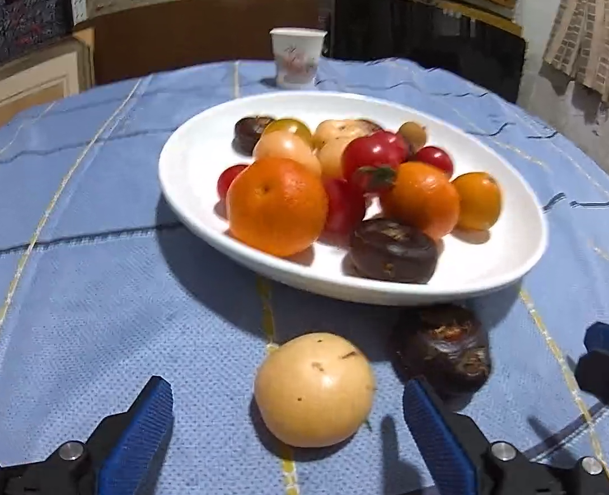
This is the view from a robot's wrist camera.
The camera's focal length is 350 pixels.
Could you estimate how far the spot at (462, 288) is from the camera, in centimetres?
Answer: 12.5 cm
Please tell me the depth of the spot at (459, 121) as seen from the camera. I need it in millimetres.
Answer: 418 mm
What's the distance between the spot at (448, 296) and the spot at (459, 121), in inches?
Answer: 15.1 in
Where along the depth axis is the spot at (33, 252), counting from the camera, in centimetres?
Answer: 17.5 cm
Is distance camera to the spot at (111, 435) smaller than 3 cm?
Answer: No
